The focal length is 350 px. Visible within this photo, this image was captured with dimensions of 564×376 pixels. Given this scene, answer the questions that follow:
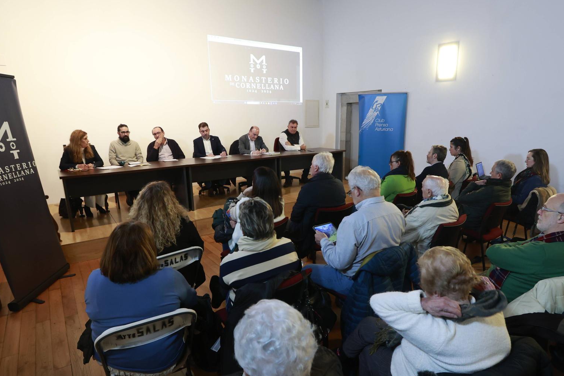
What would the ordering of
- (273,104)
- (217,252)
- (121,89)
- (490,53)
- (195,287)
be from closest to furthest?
(195,287)
(217,252)
(490,53)
(121,89)
(273,104)

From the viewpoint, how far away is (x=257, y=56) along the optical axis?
7.37 metres

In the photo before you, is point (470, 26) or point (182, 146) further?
point (182, 146)

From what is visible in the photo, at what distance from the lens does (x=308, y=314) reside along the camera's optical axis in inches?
70.6

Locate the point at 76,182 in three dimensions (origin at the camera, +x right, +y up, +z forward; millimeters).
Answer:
(-2404, 49, 4188)

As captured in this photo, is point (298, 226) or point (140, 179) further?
point (140, 179)

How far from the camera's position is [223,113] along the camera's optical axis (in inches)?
282

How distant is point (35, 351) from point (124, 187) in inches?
95.5

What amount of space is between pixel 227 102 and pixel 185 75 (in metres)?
0.94

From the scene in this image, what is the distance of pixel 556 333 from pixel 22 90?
675 centimetres

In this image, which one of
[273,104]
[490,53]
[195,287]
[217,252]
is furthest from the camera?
[273,104]

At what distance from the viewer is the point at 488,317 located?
3.69ft

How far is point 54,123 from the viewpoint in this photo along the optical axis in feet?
18.6

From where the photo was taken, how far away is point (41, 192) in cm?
339

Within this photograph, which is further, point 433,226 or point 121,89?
point 121,89

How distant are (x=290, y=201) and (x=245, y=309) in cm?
384

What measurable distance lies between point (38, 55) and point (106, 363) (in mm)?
5550

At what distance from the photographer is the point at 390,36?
21.6 feet

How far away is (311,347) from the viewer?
99cm

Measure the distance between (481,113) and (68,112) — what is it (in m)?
6.56

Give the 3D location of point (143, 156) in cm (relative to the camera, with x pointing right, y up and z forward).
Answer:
(-245, 54, 631)

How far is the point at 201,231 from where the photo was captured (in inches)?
185

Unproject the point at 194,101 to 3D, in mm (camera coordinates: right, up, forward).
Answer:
(-1670, 1652, 6822)
